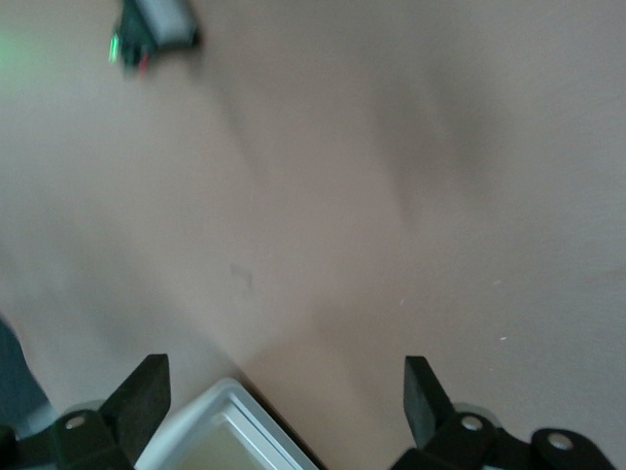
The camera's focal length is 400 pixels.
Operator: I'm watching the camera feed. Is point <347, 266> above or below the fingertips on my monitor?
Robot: In the 2D image, point <347, 266> is above the fingertips.
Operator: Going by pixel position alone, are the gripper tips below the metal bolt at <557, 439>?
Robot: No.
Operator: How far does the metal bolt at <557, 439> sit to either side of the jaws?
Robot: Roughly 7.1 centimeters to the right.
